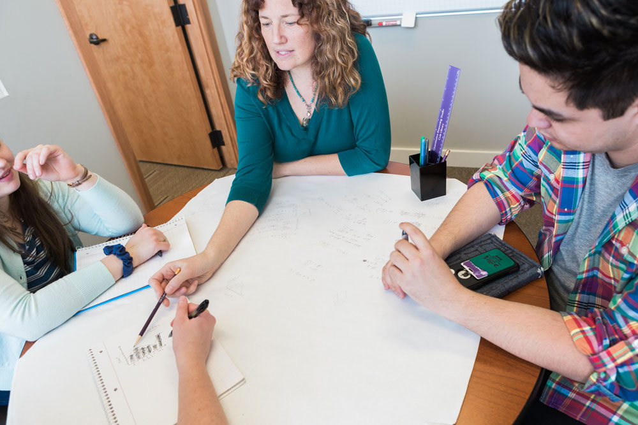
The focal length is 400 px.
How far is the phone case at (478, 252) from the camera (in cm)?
84.8
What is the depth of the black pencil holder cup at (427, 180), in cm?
110.1
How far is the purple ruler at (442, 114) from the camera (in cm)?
105.6
